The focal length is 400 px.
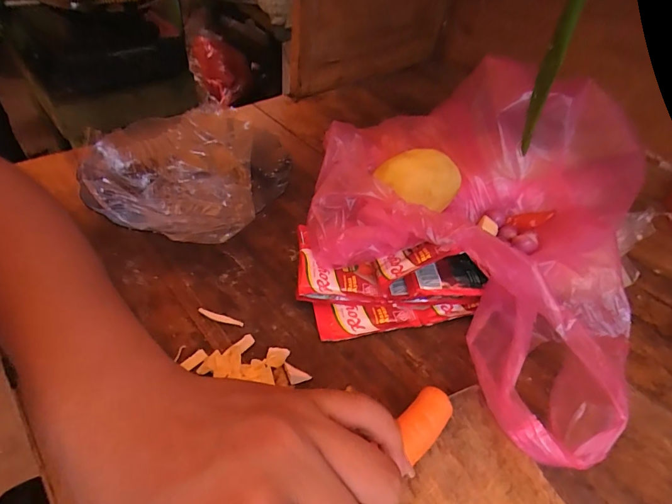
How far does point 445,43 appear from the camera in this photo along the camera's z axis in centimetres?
63.9

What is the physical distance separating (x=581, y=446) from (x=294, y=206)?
11.22 inches

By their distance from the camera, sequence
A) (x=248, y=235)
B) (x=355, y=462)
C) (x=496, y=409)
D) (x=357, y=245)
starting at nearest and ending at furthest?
1. (x=355, y=462)
2. (x=496, y=409)
3. (x=357, y=245)
4. (x=248, y=235)

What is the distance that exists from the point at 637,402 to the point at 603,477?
7.0 centimetres

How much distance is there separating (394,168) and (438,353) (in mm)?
149

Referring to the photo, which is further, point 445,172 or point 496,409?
point 445,172

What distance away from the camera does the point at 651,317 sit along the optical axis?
0.330 metres

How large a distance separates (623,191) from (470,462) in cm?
25.4

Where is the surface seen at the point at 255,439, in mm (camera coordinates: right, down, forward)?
(-29, 68, 144)

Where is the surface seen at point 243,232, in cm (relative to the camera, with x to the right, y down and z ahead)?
(-8.1, -1.7, 35.2)

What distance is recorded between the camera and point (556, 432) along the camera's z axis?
0.235 m

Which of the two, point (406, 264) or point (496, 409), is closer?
point (496, 409)

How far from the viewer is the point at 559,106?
1.133 ft

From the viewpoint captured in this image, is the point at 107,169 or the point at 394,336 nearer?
the point at 394,336

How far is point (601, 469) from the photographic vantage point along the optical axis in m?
0.246

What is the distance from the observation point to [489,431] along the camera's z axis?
23.8cm

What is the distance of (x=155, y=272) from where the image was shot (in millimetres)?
317

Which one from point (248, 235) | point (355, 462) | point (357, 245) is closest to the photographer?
point (355, 462)

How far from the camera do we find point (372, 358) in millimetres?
286

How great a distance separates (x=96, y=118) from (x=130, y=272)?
96.5cm

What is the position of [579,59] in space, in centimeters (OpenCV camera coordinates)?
(30.2, -23.9, 49.7)

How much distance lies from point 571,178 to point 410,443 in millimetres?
286

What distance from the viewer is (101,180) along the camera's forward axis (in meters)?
0.348
